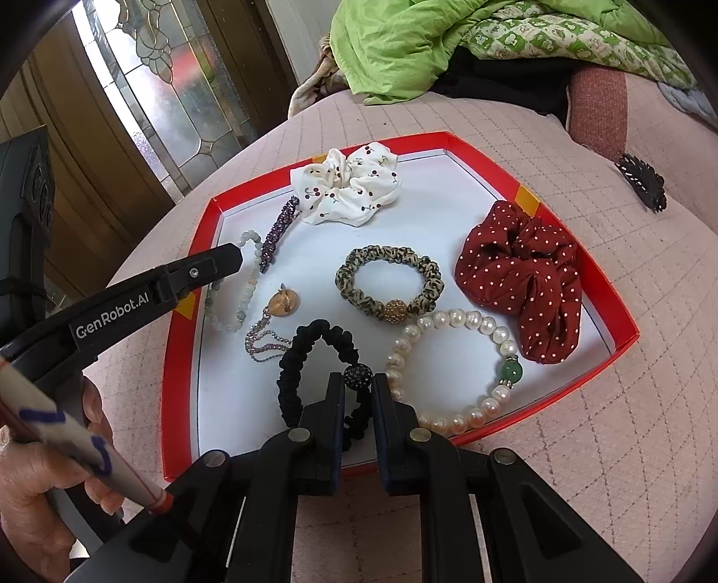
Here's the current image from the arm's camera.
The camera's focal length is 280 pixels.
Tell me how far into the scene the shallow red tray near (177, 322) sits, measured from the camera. 0.160 m.
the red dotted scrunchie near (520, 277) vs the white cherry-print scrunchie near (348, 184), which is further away The white cherry-print scrunchie.
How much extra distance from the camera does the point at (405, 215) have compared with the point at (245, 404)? 0.059 m.
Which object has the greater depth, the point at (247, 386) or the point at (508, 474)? The point at (247, 386).
